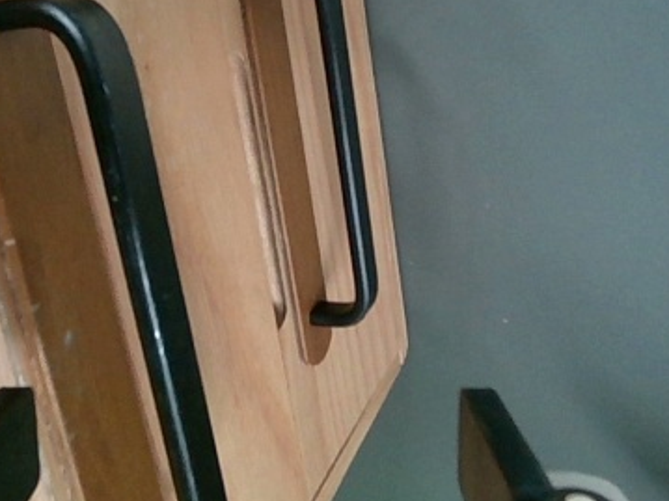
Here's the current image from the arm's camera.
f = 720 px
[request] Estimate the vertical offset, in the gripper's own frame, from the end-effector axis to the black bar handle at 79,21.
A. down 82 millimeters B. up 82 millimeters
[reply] B
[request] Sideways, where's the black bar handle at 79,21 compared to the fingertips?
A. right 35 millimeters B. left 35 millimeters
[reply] B
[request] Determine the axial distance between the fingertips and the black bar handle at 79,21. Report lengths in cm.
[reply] 1.2 centimeters
